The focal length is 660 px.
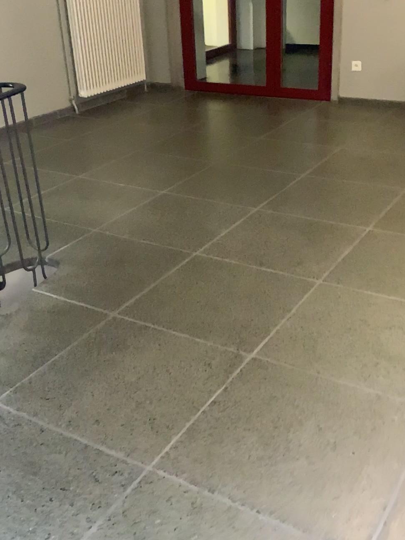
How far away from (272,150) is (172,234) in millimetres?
1612

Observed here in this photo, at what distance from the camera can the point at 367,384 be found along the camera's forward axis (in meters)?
2.38

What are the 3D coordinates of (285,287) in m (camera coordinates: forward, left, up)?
(3.05, -0.38, -0.08)

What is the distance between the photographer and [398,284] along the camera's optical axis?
300cm

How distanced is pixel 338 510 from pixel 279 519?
170 millimetres

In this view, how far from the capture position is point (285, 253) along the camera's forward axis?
11.1 feet

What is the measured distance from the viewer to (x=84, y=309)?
9.73ft

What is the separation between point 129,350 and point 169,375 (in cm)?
25

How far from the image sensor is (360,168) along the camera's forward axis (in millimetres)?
4465

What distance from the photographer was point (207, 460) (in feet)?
6.89

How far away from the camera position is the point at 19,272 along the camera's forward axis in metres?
3.28

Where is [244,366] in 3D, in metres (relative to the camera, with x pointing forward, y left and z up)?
(2.53, -0.16, -0.36)

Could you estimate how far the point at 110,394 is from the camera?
2.43 meters

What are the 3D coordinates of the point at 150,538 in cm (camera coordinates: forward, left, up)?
(184, 14, -73)

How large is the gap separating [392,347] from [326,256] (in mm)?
828

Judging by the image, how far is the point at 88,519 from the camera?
1.91 metres
